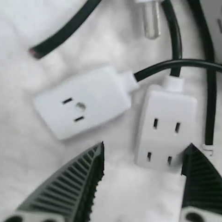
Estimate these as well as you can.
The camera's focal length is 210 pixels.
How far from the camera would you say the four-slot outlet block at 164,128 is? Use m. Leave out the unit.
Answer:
0.12
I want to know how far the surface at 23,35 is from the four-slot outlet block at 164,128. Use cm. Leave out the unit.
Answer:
10
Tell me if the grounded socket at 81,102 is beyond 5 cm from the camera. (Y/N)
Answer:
Y.
